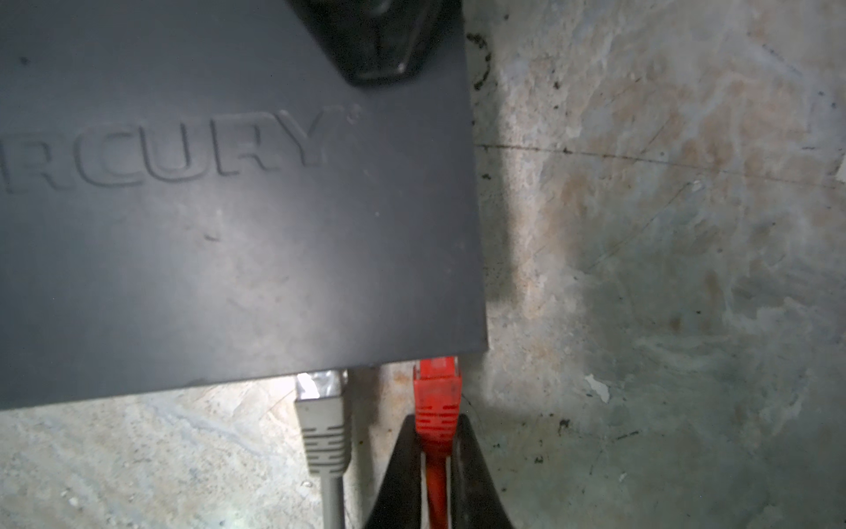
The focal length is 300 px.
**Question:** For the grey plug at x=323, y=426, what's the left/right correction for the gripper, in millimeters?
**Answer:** left 29

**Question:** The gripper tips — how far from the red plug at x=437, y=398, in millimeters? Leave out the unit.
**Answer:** 18

